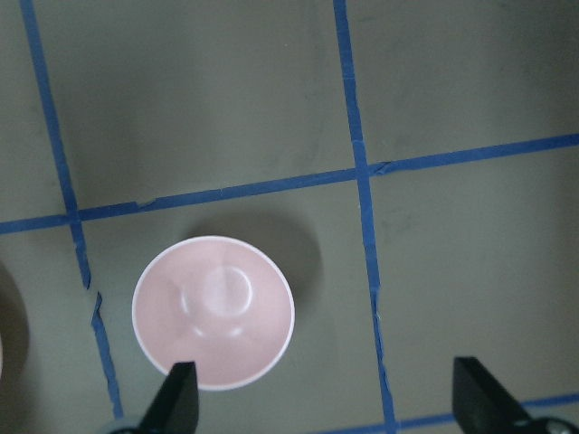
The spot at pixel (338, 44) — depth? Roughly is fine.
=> 13 inches
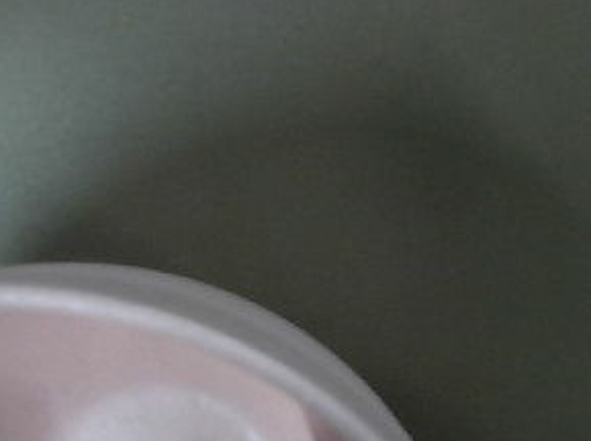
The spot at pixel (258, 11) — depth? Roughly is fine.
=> 6 inches
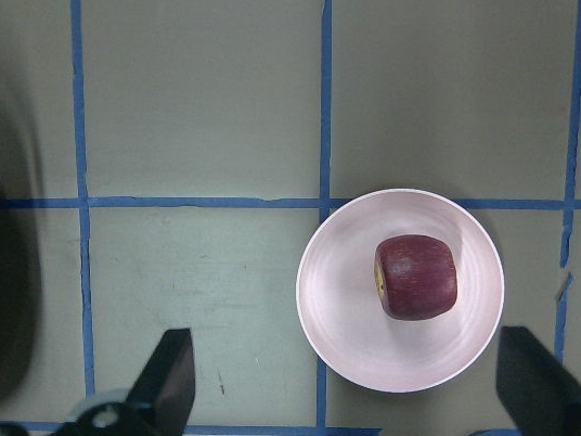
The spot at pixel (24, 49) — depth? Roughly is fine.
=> 19 inches
